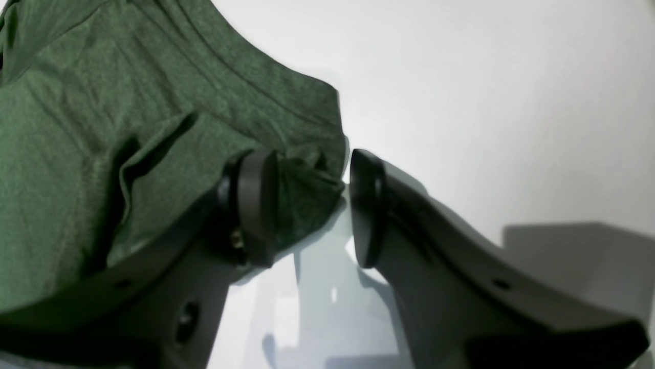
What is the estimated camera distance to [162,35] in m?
0.195

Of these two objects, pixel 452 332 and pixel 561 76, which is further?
pixel 561 76

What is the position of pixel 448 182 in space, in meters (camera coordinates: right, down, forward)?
(0.055, -0.001, 0.126)

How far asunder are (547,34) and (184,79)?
0.615 feet

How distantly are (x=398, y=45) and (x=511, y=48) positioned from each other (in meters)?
0.051

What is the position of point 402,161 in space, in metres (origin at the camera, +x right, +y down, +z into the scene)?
(0.038, -0.011, 0.136)

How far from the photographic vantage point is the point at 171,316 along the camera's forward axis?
0.200ft

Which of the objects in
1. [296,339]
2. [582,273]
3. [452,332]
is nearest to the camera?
[452,332]

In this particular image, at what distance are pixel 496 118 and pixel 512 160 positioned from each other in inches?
0.76

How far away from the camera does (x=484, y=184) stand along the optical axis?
0.119 m

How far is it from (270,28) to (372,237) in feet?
0.488

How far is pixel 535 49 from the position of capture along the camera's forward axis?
0.117 m

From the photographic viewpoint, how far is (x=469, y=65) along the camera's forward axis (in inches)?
5.02

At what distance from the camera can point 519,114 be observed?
0.116 metres

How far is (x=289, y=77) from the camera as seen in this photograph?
0.159 m

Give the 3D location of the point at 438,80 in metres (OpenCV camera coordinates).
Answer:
(0.054, -0.050, 0.133)

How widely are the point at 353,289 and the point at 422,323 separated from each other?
0.063 m

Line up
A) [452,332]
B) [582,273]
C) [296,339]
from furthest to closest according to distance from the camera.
[296,339] → [582,273] → [452,332]

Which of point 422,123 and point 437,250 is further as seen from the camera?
point 422,123

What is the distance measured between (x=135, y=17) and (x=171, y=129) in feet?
0.376

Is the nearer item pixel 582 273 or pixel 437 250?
pixel 437 250

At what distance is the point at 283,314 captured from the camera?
0.489 feet

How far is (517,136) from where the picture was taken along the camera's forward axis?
0.380 ft
